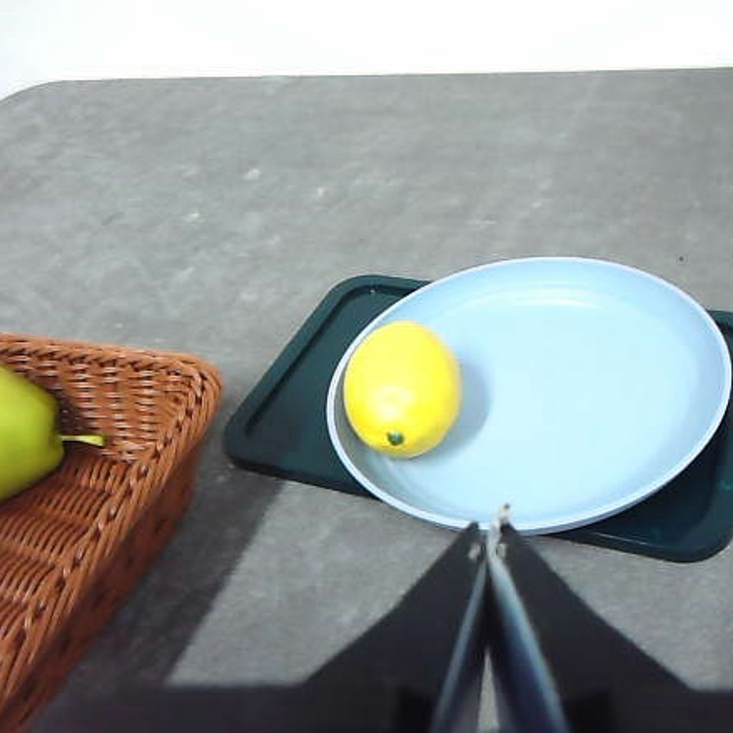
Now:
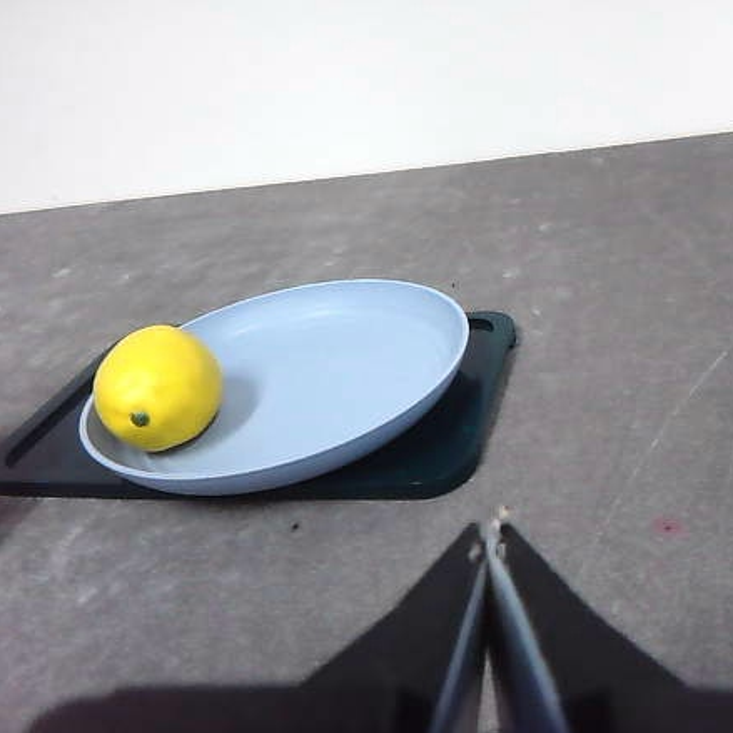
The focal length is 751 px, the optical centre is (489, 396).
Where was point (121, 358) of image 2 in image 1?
[371, 362]
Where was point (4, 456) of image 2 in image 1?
[244, 425]
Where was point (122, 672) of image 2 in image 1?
hidden
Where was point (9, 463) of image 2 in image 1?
[248, 432]
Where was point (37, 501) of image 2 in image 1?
[280, 484]
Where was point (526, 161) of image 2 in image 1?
out of view
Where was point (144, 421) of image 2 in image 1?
[399, 440]
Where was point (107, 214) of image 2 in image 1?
[285, 95]
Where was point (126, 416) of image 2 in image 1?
[381, 434]
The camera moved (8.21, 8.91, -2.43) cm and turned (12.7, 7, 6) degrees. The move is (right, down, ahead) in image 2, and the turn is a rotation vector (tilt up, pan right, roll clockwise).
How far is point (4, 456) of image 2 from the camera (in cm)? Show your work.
Match in image 1: (244, 425)
Lens distortion: small
With the camera's turn undone = (244, 425) rotated by (-12.7, -7, -6) degrees = (140, 635)
Disparity in y = 635 − 456 = 179 px
Pixels from centre = 635 − 396 = 239 px
Depth = (focal length × move down − pixels from centre × move ahead) / disparity = (751 × 8.91 − 239 × (-2.43)) / 179 = (6691.41 − (-580.77)) / 179 = 7272.18 / 179 = 40.6 cm
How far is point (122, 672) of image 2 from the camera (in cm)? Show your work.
Match in image 1: hidden, so can't triangulate
Depth ≈ 27.8 cm
